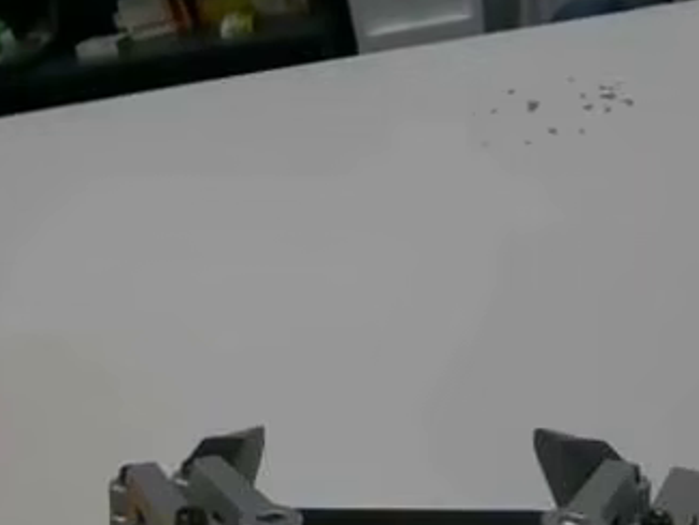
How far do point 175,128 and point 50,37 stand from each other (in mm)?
1593

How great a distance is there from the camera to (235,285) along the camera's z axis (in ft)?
1.458

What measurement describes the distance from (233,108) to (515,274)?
36.0 cm

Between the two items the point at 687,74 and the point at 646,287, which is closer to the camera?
the point at 646,287

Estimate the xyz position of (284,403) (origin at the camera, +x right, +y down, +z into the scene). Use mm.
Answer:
(-33, 72, 358)

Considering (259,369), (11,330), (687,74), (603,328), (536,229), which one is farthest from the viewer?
(687,74)

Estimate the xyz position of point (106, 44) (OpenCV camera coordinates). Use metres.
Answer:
(-0.650, -0.583, 1.908)

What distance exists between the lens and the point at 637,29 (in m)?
0.600

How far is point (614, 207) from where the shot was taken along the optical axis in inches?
16.58

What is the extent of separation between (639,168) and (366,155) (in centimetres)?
19.5

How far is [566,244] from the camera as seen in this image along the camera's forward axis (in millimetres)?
404

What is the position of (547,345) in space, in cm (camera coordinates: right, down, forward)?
(9.9, 4.1, 34.9)

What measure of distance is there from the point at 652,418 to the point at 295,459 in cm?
16.2

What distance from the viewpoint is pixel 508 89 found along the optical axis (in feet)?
1.852

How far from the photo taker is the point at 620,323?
34.8 cm

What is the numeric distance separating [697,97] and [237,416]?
386mm

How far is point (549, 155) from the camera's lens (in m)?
0.479

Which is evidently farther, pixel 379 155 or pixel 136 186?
pixel 136 186

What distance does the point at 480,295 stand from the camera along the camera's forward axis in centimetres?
38.8

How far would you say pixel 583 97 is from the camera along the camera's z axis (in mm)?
529

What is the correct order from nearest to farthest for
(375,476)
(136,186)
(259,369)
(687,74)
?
(375,476) → (259,369) → (687,74) → (136,186)

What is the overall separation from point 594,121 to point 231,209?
0.880 ft

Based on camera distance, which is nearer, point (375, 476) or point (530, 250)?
point (375, 476)
